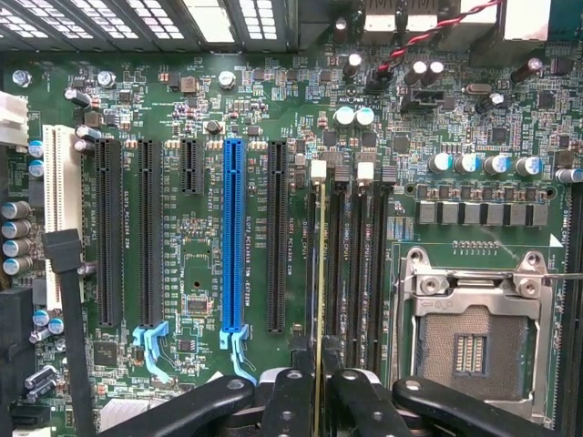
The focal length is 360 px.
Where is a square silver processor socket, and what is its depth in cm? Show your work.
Position in the image: (474, 341)
Edge pixels: (404, 329), (549, 337)
Apparent size = sqrt((549 - 404)^2 + (337 - 329)^2) = 145 px
Real size: about 7.0 cm
Depth = focal length * real size / apparent size = 360 * 7.0 / 145 = 17.4 cm
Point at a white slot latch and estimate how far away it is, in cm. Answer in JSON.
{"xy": [318, 168], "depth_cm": 15.4}
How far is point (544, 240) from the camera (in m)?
0.171
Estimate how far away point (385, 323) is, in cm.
17.5
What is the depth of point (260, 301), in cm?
17.7
